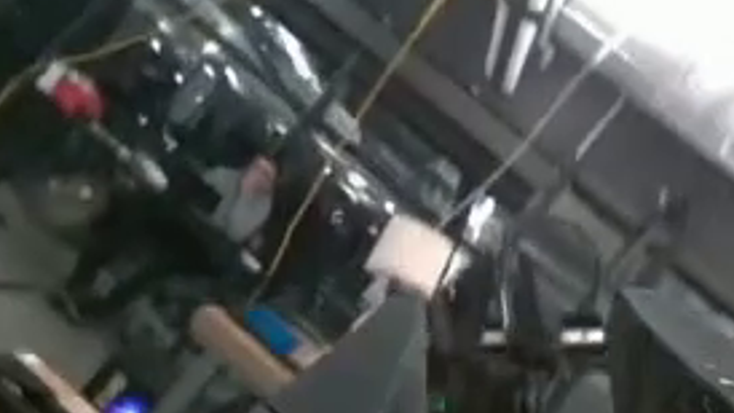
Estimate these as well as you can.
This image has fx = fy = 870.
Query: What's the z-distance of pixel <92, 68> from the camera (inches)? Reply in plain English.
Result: Pixel <92, 68> appears at a camera distance of 171.2in.
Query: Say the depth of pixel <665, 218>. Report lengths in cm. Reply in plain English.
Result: The z-distance from the camera to pixel <665, 218> is 408.1cm.
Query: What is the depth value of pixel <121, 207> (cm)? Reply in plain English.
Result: The z-distance from the camera to pixel <121, 207> is 430.0cm.
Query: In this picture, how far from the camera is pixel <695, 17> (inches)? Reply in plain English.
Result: From the viewpoint of this photo, pixel <695, 17> is 134.6in away.
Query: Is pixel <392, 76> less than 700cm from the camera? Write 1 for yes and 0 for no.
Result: 1
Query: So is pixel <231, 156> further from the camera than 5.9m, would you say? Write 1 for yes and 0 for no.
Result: 0
